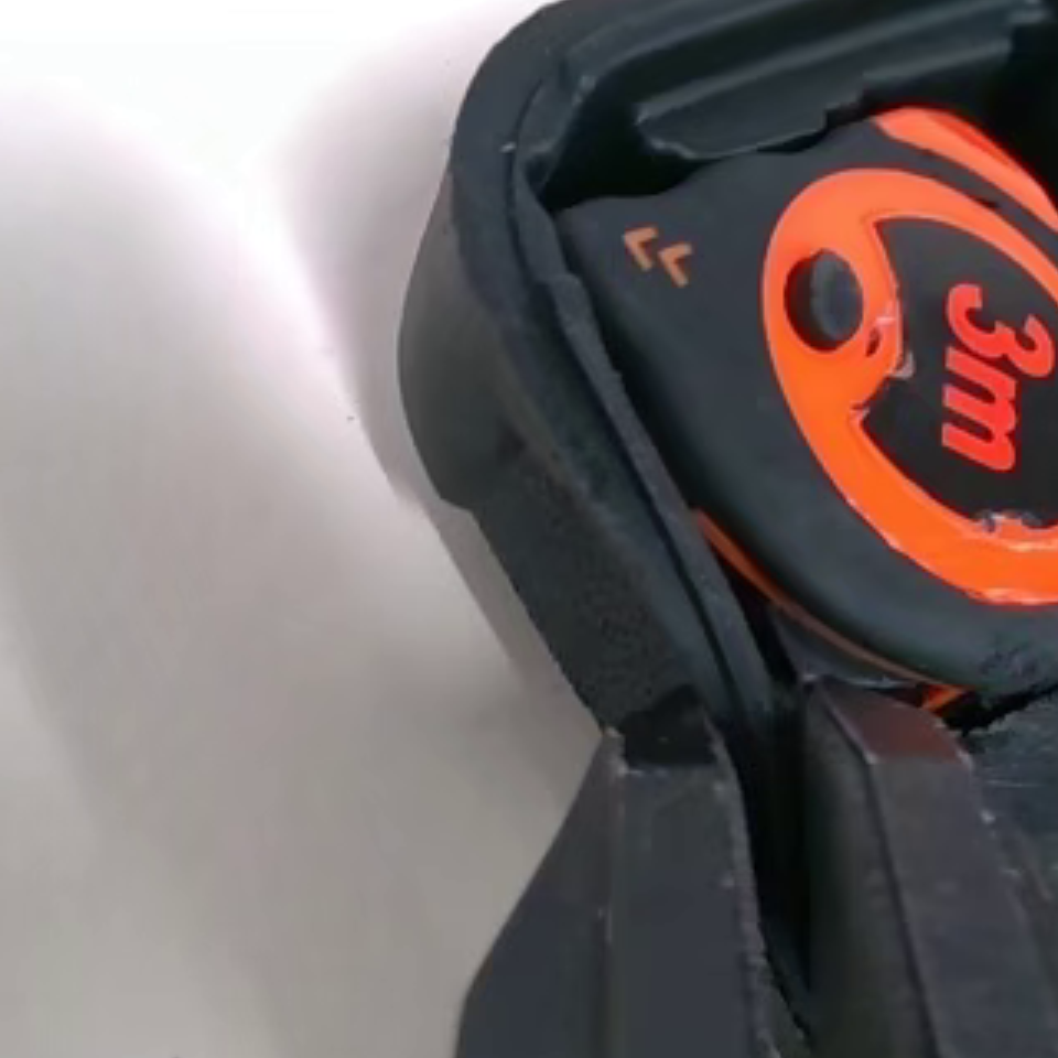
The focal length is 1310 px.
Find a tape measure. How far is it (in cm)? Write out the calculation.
Location: (904, 401)
Opposite edges: (776, 157), (1056, 682)
Size in pixels = √((1056 - 776)² + (682 - 157)²) = 595 px
Real size ≈ 5.3 cm
Depth = focal length · real size / size in pixels = 1310 · 5.3 / 595 = 11.7 cm
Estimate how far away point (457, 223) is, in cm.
10.6
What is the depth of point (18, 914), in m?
0.109
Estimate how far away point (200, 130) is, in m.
0.133
